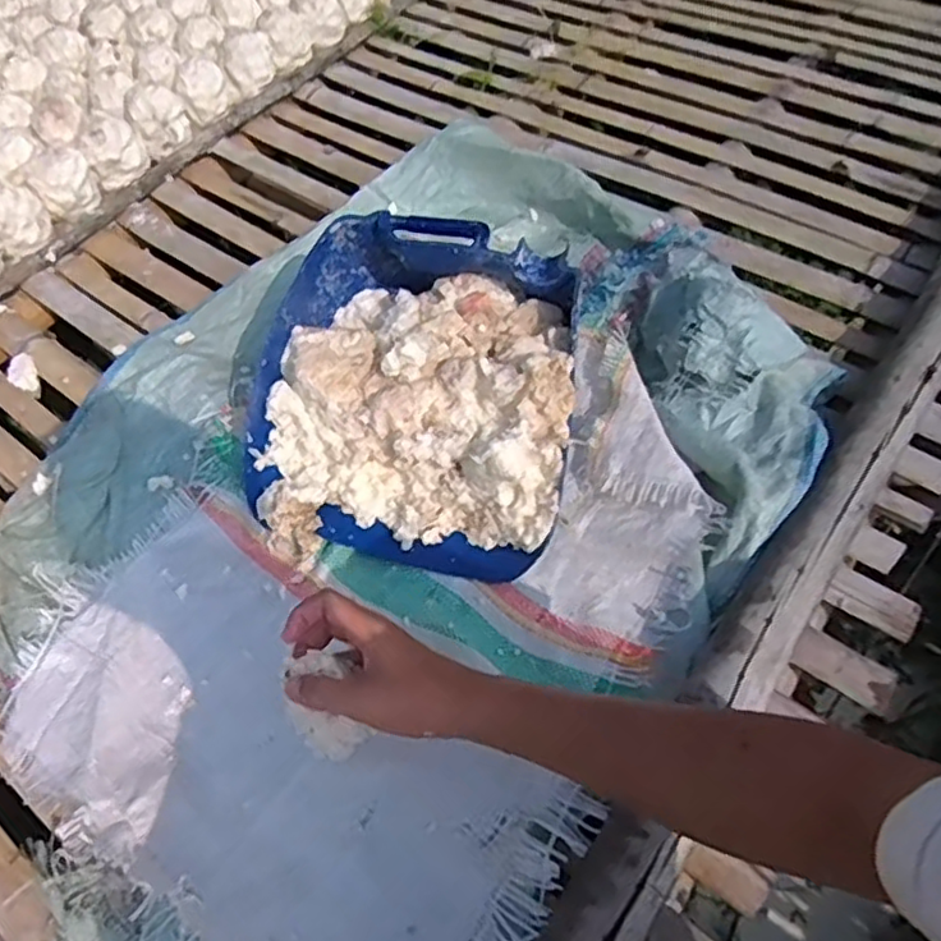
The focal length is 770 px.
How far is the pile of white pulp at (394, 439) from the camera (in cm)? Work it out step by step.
Endpoints: (266, 413), (572, 413)
Physical size ≈ 29.9 cm
Size in pixels = 572 - 266 = 306 px
Distance from the camera = focal length × physical size / size in pixels = 770 × 29.9 / 306 = 75.2 cm
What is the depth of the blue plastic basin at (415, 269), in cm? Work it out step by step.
Endpoints: (429, 216), (384, 561)
Physical size ≈ 34.6 cm
Size in pixels = √((429 - 384)² + (561 - 216)²) = 348 px
Distance from the camera = focal length × physical size / size in pixels = 770 × 34.6 / 348 = 76.6 cm
